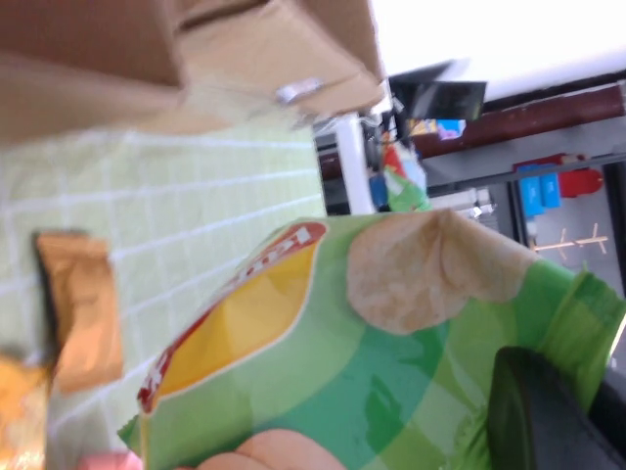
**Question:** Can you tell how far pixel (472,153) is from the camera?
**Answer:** 355.7 centimeters.

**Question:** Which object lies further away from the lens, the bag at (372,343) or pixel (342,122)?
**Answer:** Pixel (342,122).

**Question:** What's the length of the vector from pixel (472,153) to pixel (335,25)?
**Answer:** 327.4 centimeters.

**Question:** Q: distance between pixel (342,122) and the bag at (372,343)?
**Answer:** 96.0 centimeters.

